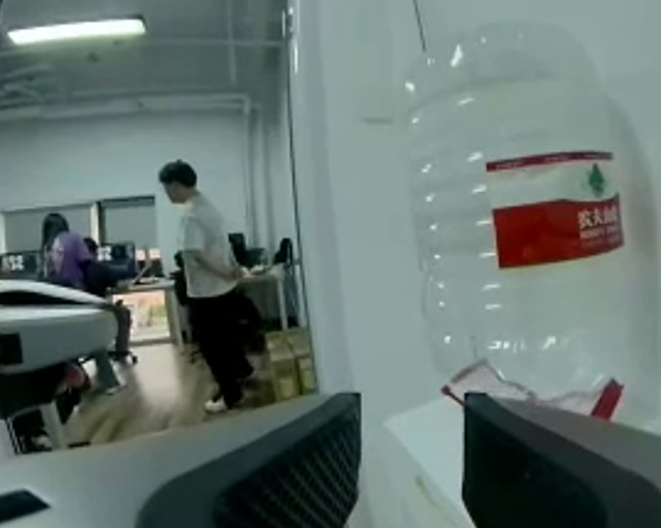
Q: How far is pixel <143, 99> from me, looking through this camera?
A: around 164.2 inches
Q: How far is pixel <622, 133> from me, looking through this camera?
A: around 13.7 inches
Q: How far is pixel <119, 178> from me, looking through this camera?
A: around 172.1 inches
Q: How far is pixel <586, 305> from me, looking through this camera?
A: around 12.5 inches
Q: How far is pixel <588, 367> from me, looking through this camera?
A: around 13.9 inches
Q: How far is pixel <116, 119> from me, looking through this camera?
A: around 167.7 inches
